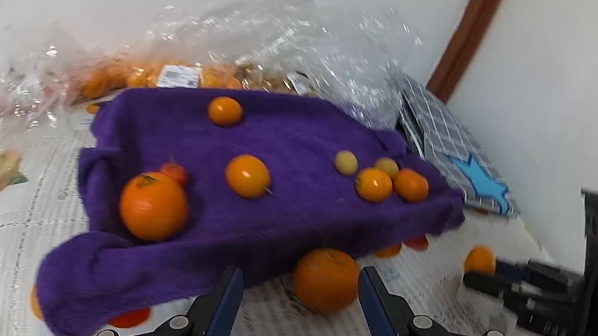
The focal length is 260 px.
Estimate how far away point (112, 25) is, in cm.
25.1
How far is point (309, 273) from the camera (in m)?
0.142
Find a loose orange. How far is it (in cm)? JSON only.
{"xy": [325, 279], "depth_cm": 13.9}
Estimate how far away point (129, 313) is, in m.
0.108
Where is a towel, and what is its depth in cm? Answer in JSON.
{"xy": [296, 207], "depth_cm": 20.8}
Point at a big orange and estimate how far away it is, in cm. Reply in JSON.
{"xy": [153, 205], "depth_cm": 12.8}
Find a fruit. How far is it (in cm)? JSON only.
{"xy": [479, 259], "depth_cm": 18.2}
